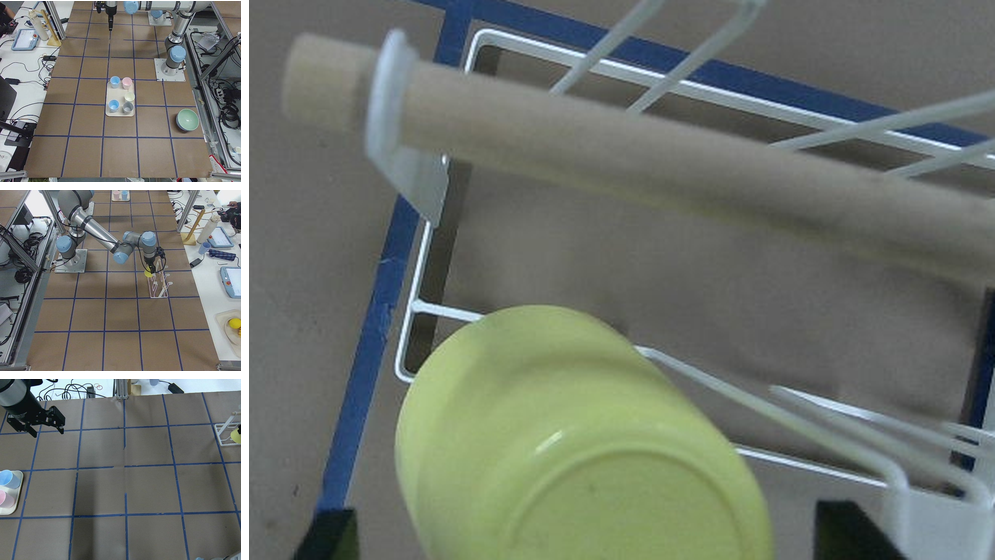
Prompt: Compute the displacement from the fingertips to the round wooden dowel at [684, 162] in the end-effector frame.
Response: Go 0.012 m right, 0.076 m up and 0.042 m back.

